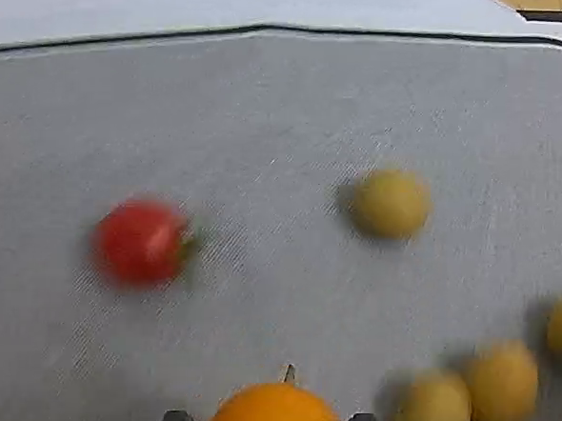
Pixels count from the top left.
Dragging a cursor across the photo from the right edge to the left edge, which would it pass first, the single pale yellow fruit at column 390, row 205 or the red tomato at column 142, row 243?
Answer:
the single pale yellow fruit
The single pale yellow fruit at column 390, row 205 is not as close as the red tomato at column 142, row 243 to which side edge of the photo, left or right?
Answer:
left
